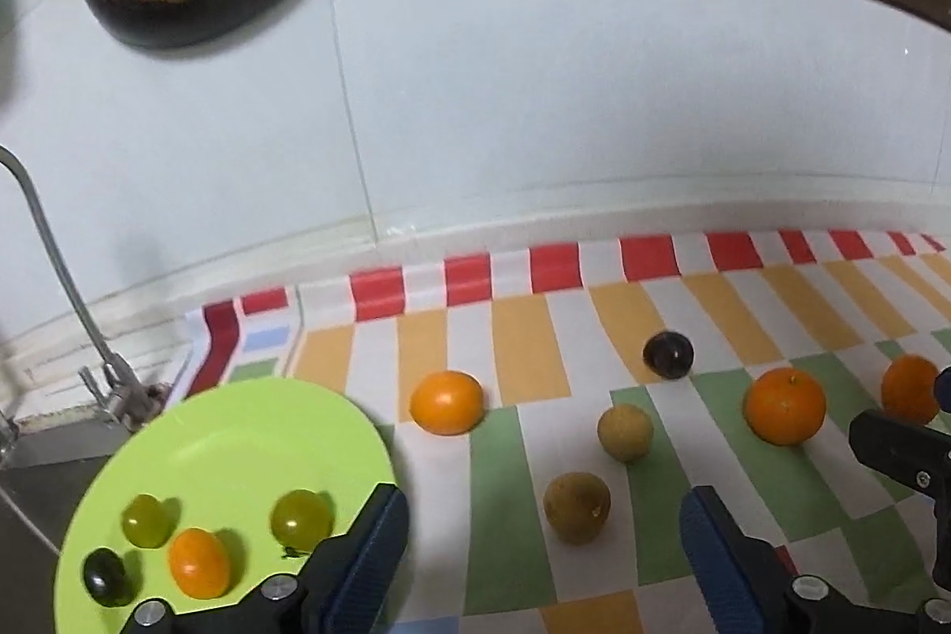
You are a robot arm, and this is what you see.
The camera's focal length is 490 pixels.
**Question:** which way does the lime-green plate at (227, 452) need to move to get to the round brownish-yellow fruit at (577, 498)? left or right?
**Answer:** right

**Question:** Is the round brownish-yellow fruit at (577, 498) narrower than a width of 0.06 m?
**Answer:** yes

